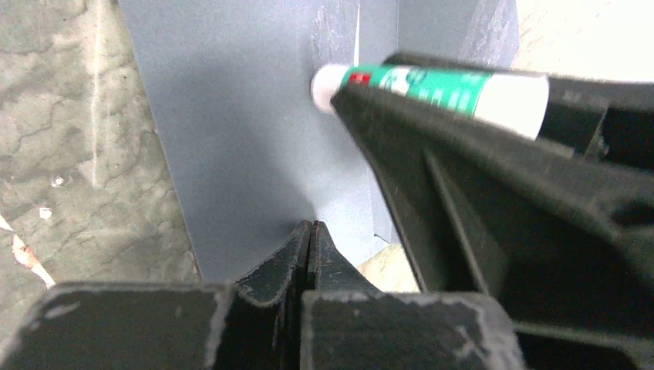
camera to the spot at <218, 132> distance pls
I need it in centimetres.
11.1 cm.
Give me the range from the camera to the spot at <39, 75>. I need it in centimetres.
7.9 cm.
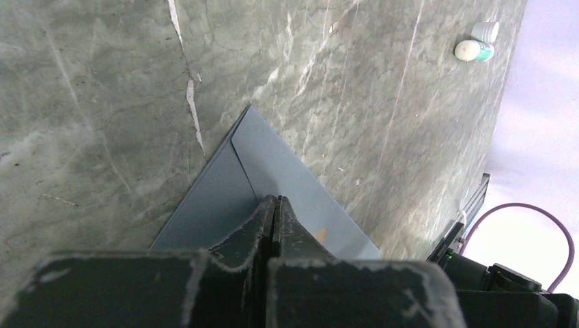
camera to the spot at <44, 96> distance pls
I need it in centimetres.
7.9 cm.
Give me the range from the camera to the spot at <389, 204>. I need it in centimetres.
27.6 cm.
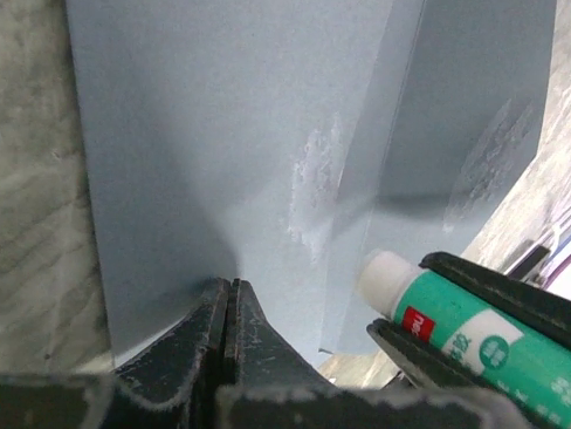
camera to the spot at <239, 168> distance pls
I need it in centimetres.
13.1 cm.
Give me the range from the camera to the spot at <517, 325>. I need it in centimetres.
12.7 cm.
